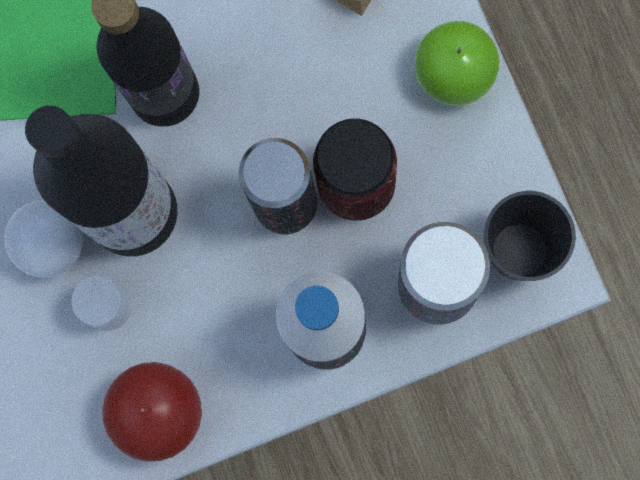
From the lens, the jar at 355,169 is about 105.9 cm away.
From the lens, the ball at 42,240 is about 110.9 cm away.
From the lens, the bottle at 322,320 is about 96.2 cm away.
